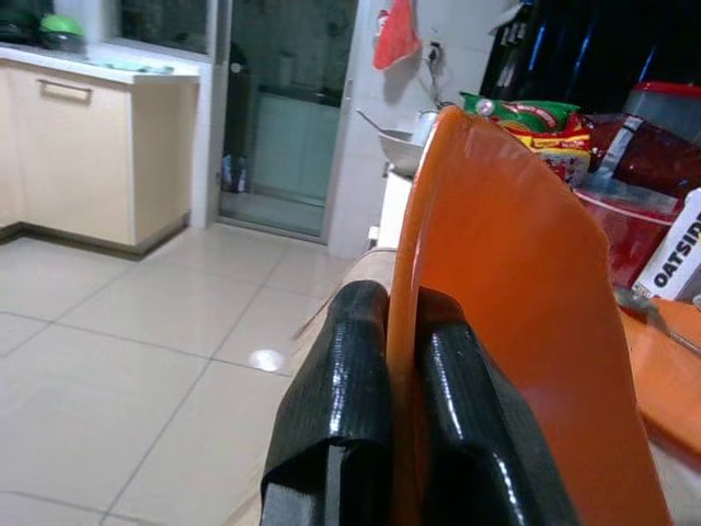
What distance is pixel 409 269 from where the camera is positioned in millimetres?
76

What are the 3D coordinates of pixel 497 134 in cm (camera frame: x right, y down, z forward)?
(4.1, -3.6, 12.3)

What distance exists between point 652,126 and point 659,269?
213mm

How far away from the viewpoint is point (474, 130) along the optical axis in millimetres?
115

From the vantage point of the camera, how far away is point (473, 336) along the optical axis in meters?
0.07

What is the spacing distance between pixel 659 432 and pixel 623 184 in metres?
0.39

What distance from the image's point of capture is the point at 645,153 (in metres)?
0.54

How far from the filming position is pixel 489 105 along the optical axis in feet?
2.03

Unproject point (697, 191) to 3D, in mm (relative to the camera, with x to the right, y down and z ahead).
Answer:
(326, -70, 412)

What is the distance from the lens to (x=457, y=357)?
0.213ft

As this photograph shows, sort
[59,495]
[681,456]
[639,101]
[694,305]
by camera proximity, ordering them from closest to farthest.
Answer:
[681,456], [694,305], [639,101], [59,495]

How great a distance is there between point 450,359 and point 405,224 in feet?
0.09

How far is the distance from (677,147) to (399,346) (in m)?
0.62

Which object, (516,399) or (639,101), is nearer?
(516,399)

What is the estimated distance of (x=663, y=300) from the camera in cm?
41.8

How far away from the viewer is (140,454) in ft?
3.38

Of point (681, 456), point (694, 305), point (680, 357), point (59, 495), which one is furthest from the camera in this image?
point (59, 495)

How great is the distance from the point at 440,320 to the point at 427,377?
12 millimetres

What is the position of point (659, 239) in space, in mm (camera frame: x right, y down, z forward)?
(313, -26, 443)

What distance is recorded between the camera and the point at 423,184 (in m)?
0.08

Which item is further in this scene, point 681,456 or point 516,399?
point 681,456

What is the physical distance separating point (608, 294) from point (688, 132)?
52.5cm

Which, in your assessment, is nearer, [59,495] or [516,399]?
[516,399]
